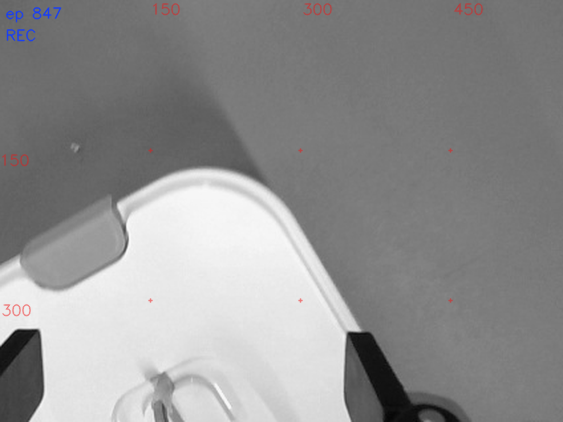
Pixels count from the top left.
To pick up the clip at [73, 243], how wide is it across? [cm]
3.6cm.
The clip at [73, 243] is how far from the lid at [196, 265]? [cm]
7.2cm.
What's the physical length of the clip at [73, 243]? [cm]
6.6cm.
